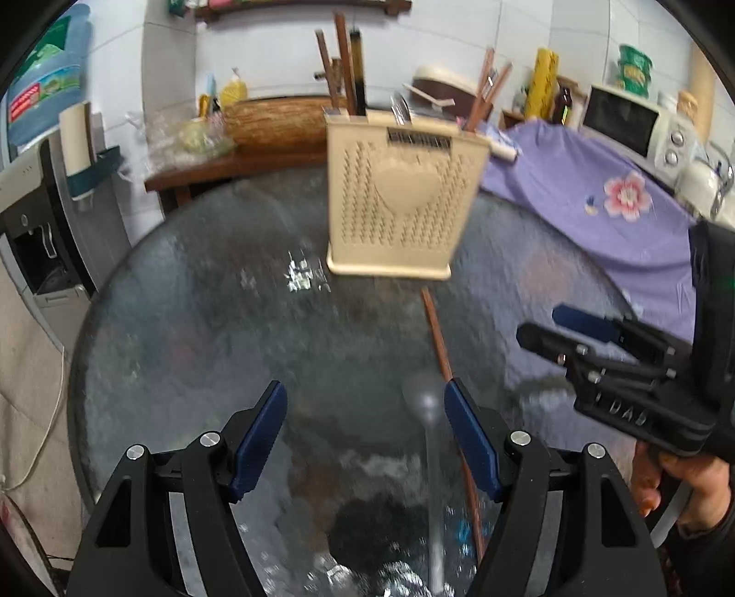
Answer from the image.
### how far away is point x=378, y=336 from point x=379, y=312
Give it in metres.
0.027

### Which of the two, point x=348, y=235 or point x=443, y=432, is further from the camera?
point x=348, y=235

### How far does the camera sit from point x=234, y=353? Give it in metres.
0.210

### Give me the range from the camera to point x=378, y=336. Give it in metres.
0.237

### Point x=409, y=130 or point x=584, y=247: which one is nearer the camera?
point x=409, y=130

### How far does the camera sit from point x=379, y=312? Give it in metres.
0.256

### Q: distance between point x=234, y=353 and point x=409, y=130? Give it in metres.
0.225

